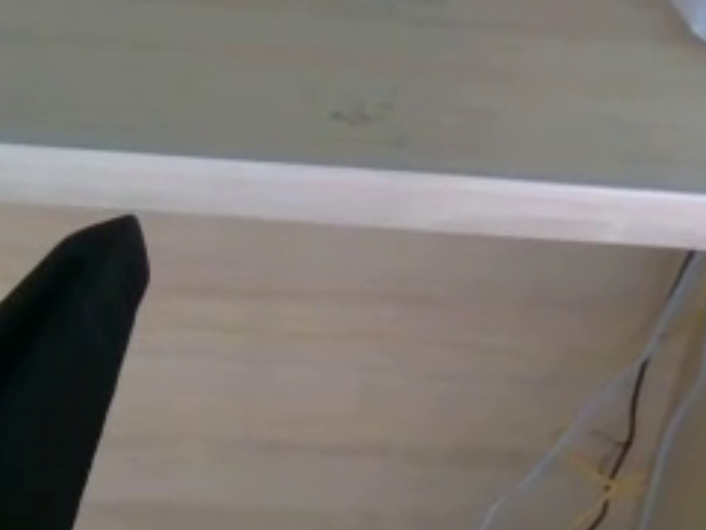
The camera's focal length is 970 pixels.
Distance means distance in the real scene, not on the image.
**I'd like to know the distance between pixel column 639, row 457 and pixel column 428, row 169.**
28.5 inches

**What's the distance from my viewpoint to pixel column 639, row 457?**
35.1 inches

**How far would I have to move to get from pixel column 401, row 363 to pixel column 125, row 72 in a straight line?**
24.2 inches

